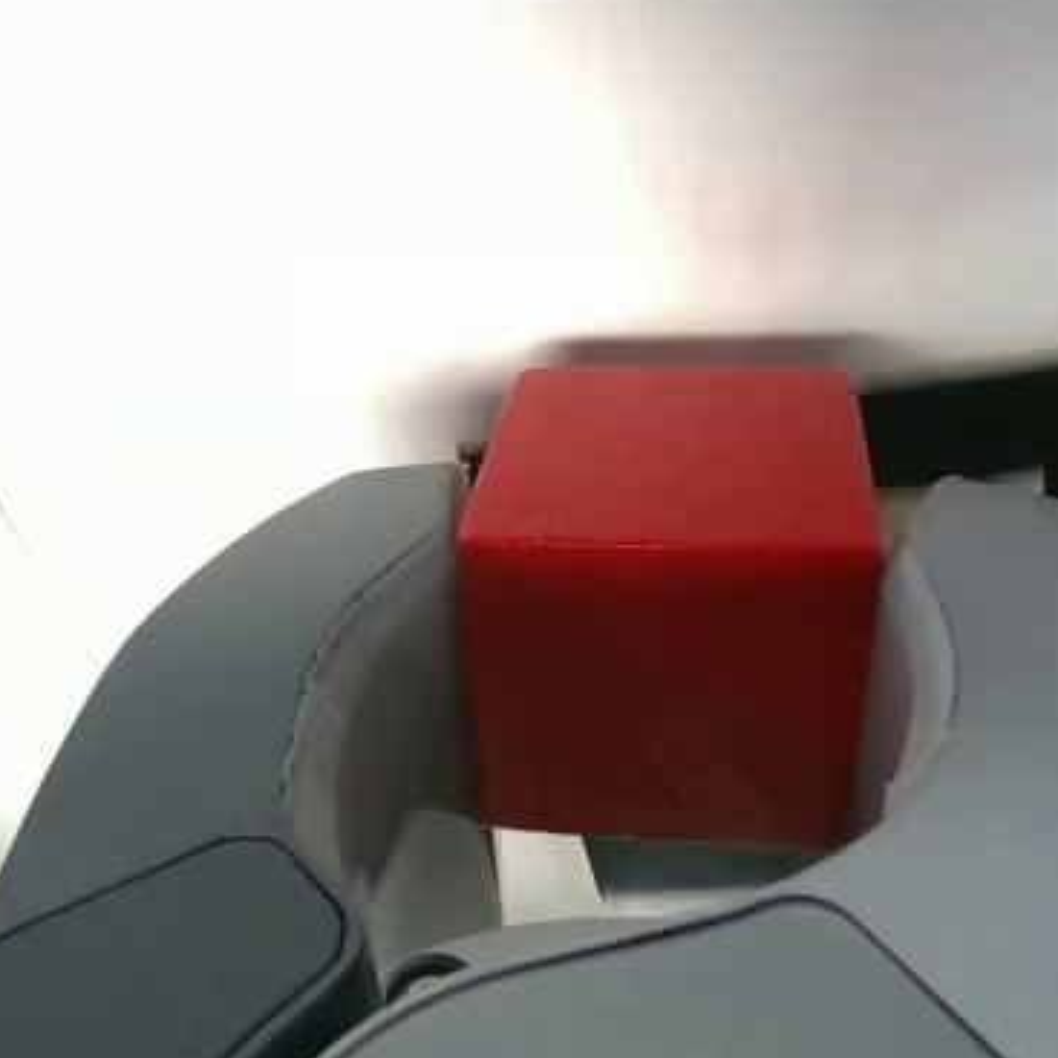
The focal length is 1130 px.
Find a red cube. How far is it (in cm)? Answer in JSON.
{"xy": [667, 529], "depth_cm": 10.6}
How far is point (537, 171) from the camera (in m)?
0.138
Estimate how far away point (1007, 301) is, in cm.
13.8
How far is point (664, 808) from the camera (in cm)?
12.0
